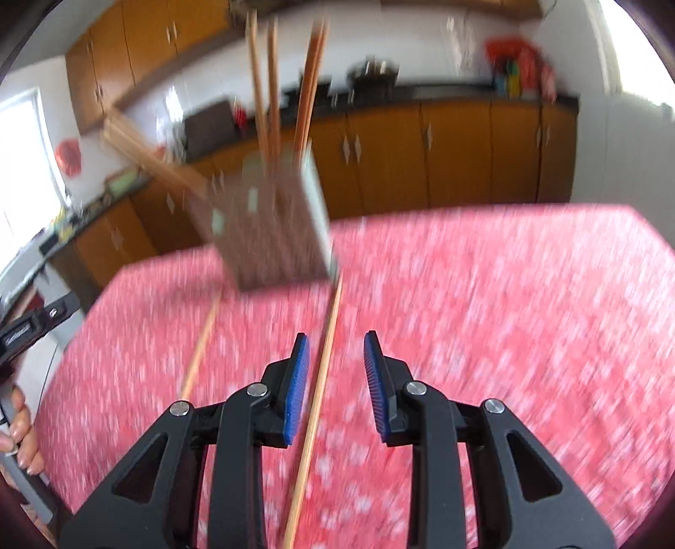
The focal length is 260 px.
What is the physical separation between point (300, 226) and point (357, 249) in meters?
0.114

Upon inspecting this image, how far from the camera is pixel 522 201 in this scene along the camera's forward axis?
4.335ft

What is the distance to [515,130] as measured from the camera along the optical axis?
3.413ft

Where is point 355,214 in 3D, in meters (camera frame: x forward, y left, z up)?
(1.457, -0.105, 0.340)

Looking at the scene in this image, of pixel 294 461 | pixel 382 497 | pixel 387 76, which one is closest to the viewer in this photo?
pixel 382 497

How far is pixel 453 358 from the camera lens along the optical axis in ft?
0.637

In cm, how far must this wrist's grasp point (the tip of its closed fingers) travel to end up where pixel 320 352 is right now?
10.7

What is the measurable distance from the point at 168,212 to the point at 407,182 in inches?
59.03

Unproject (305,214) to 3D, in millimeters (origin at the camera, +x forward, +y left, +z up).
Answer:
(239, 30, 56)

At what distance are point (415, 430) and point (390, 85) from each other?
160.5cm

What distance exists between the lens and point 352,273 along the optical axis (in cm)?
30.9

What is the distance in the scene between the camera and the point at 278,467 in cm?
15.1

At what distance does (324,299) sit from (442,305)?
12.5 centimetres

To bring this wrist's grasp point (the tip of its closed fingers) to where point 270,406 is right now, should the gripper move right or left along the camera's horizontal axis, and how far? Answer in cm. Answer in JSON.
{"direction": "left", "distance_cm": 2.3}

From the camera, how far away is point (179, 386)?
0.726 feet

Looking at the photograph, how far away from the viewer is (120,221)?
1.259 metres

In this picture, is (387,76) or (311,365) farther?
(387,76)

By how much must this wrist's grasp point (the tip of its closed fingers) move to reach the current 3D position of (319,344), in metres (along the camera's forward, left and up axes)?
(0.108, 0.017, -0.028)

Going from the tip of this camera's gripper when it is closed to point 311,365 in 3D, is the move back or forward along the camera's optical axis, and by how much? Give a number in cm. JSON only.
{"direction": "forward", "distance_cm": 9.1}

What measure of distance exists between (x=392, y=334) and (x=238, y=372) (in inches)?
5.95

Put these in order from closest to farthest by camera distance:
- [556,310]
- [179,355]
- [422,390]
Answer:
[422,390] → [556,310] → [179,355]

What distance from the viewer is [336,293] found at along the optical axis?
285mm

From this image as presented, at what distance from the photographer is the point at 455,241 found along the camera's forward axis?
0.316 m

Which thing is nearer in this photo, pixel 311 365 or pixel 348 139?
pixel 311 365

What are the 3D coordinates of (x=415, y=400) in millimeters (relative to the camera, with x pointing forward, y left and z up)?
(71, -24, -39)

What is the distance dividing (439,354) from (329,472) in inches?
5.07

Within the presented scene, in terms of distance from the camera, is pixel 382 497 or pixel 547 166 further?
pixel 547 166
